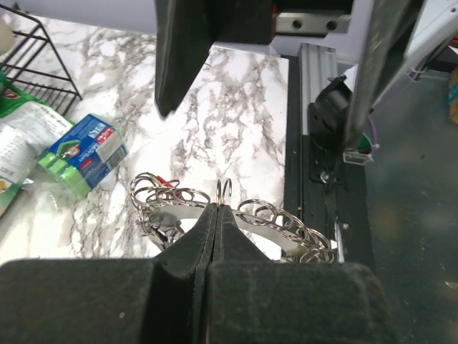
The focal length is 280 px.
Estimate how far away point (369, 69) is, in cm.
10.7
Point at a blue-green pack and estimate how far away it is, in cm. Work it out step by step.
Pixel: (86, 150)
Opposite edges: (59, 180), (114, 125)
Size in the image = √((114 - 59)² + (180 - 125)²) = 78 px
True size ≈ 11.9 cm
Depth = focal length × true size / size in the image = 280 × 11.9 / 78 = 42.7 cm
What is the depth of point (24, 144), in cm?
41.2
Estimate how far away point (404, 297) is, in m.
0.452
